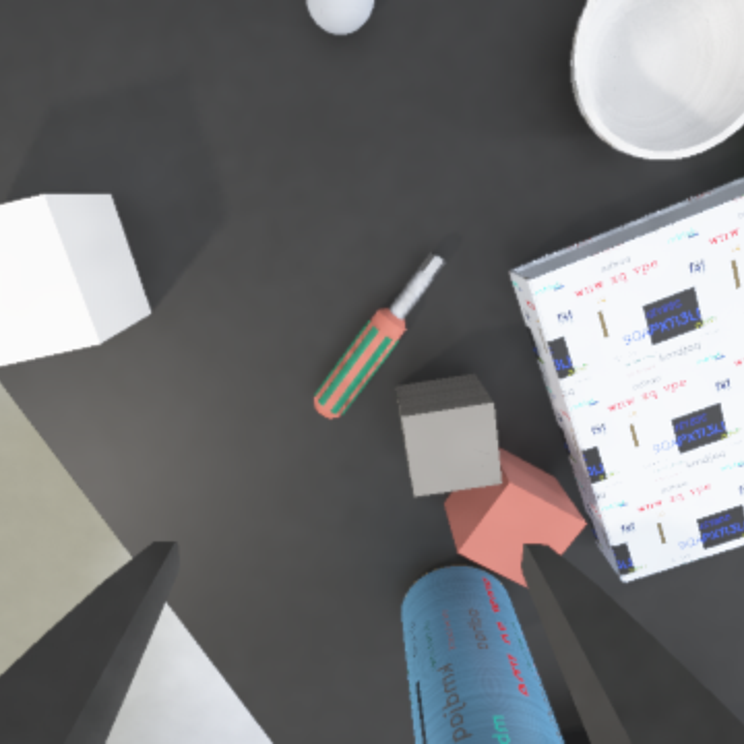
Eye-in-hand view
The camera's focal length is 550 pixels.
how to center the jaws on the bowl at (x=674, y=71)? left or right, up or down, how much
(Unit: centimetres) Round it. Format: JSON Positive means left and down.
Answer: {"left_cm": -14, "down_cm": -14}
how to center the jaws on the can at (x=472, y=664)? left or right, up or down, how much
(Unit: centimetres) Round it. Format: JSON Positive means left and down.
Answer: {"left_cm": -6, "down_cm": 12}
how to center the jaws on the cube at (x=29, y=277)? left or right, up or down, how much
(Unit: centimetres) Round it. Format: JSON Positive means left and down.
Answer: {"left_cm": 13, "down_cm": -5}
